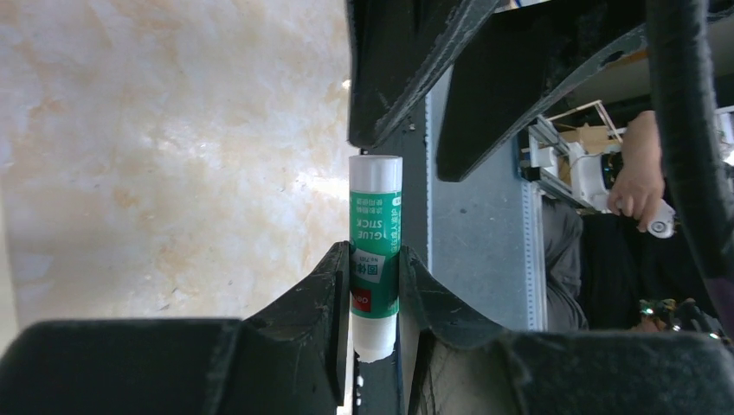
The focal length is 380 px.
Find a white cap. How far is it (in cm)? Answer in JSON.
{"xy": [373, 330], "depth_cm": 13.5}
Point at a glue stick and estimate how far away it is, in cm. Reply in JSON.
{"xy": [376, 170], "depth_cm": 13.0}
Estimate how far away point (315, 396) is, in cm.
6.8
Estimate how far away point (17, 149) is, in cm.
19.1
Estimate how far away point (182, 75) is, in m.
0.260
